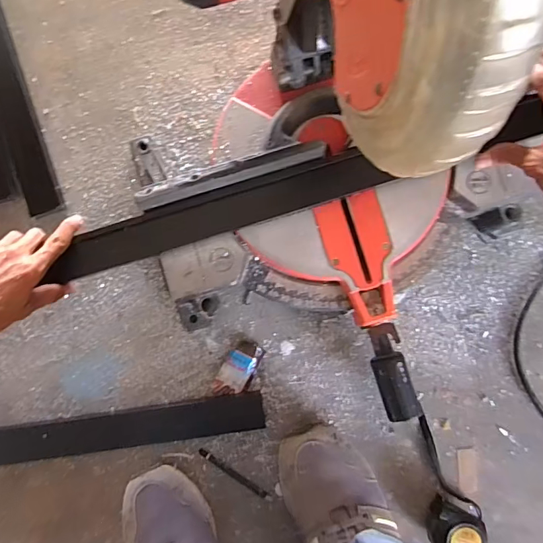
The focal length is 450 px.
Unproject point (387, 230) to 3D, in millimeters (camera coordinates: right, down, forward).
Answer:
(129, -46, 525)

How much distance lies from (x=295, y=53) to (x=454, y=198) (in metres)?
0.24

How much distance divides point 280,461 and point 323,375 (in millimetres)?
118

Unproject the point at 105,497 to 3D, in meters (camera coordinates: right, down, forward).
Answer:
(-0.211, 0.287, 0.552)

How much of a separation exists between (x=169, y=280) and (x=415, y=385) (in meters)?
0.33

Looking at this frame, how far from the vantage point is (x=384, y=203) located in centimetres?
52.4

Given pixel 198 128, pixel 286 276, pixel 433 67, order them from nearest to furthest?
pixel 433 67, pixel 286 276, pixel 198 128

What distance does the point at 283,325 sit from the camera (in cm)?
58.0

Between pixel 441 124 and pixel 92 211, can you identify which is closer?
pixel 441 124

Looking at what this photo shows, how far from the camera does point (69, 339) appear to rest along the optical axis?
560 millimetres

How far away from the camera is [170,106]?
59.1 centimetres

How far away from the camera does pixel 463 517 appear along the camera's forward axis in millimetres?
543

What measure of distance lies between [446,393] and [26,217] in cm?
57.9

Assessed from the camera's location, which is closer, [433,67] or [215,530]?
[433,67]

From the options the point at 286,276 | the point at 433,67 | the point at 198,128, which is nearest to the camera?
the point at 433,67

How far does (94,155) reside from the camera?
582 mm

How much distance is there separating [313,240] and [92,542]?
47.2 cm

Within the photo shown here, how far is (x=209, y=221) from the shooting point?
0.52 meters

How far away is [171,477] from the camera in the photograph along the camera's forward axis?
0.53 meters

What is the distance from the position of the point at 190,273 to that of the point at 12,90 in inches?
13.69

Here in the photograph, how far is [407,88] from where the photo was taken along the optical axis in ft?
0.85

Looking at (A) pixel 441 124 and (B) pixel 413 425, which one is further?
(B) pixel 413 425

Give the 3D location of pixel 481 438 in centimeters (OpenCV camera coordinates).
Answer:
(25.9, 20.9, 58.1)
